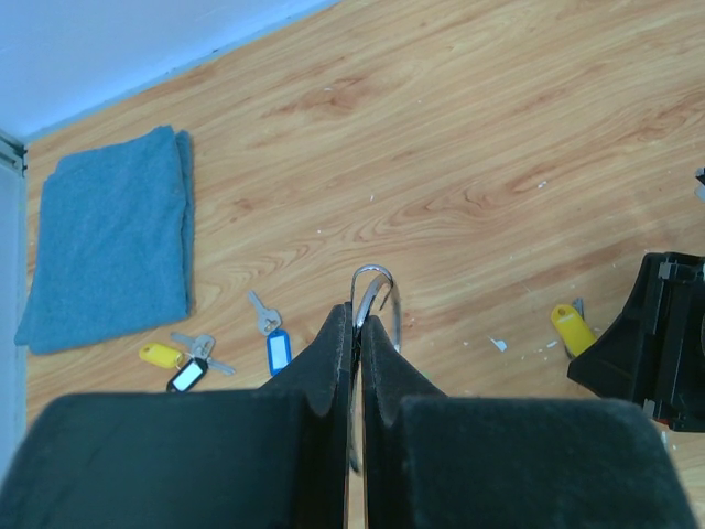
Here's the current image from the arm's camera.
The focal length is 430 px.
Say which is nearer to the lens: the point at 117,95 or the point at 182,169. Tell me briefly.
Going with the point at 182,169.
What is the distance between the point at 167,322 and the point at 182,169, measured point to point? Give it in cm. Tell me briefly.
Straight line: 17.9 cm.
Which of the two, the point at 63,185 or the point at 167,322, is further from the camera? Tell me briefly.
Looks like the point at 63,185.
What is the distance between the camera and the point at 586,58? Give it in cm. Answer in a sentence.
Its depth is about 44.5 cm.
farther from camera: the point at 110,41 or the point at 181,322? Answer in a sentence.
My answer is the point at 110,41.
